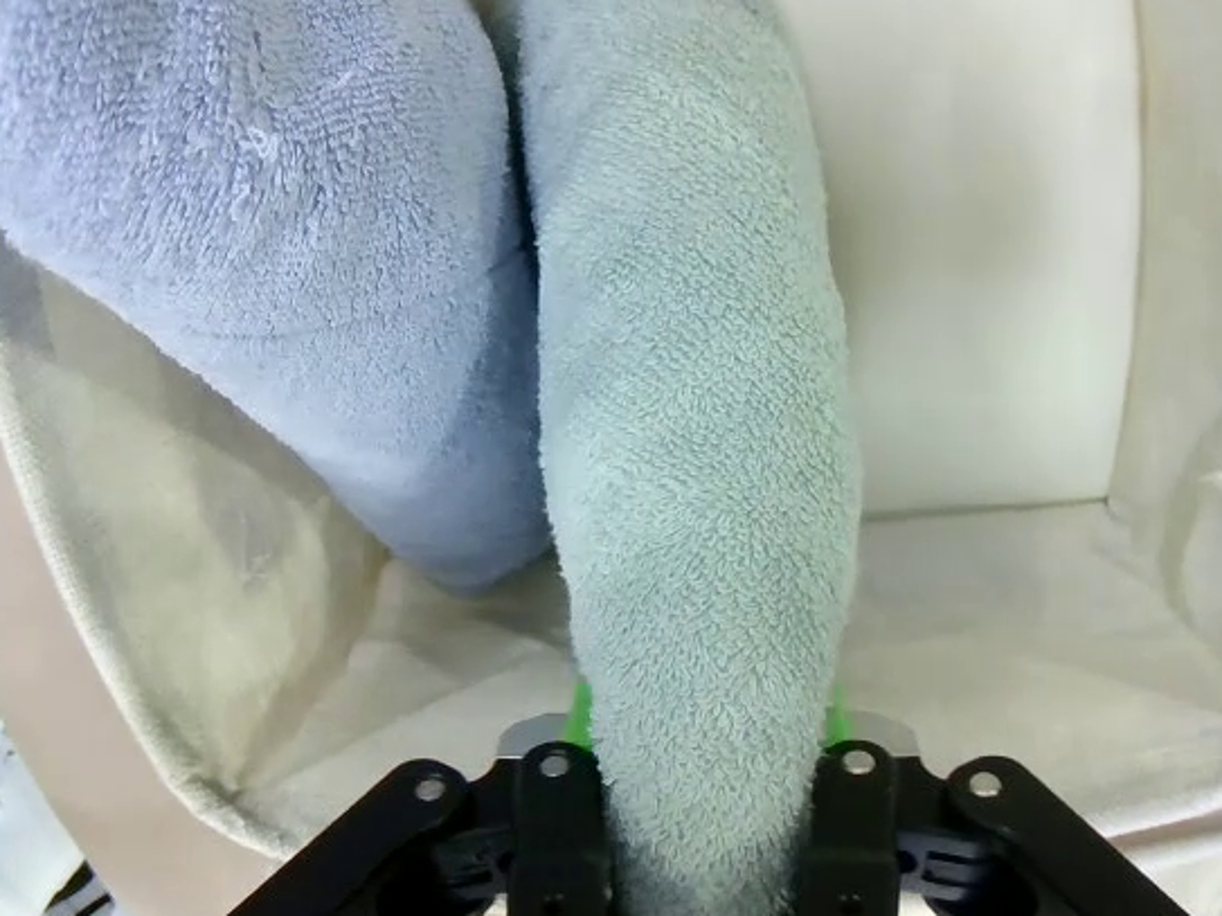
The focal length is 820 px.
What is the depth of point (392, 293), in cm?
13.9
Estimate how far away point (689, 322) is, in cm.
12.0
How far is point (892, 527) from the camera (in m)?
0.27
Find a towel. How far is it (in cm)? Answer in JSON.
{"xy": [698, 453], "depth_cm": 11.3}
